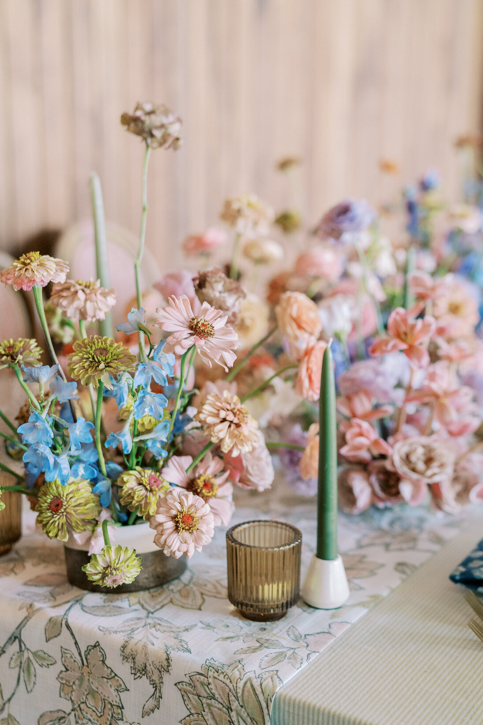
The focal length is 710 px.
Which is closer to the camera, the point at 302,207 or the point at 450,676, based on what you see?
the point at 450,676

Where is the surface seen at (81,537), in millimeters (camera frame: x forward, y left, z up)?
(648, 148, -162)

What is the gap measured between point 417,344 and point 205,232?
0.42 metres

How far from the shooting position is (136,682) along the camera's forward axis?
0.58 m

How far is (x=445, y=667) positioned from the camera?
1.90 feet

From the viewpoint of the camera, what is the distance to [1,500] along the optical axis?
0.76 m

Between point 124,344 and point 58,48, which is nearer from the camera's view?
point 124,344

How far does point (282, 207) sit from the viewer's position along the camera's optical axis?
1888 millimetres

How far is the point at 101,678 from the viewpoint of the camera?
599mm

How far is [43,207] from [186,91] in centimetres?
48

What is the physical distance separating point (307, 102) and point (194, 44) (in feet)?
1.67

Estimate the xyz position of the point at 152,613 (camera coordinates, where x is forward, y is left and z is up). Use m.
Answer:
(0.64, 0.08, -0.23)

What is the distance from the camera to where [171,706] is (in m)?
0.57

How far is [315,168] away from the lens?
6.58 ft

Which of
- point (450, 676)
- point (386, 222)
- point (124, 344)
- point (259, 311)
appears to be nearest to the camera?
point (450, 676)

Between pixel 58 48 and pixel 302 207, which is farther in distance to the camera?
pixel 302 207

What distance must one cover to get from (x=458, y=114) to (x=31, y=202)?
2242 millimetres

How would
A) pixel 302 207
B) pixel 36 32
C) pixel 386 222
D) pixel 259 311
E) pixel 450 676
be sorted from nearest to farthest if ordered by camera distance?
pixel 450 676 < pixel 259 311 < pixel 36 32 < pixel 302 207 < pixel 386 222

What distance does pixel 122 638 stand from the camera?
1.96 feet

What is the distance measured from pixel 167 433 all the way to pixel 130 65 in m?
0.93

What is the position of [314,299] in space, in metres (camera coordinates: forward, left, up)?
(1.17, -0.12, 0.10)

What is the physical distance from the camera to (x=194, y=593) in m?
0.69

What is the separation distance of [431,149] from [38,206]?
193 cm
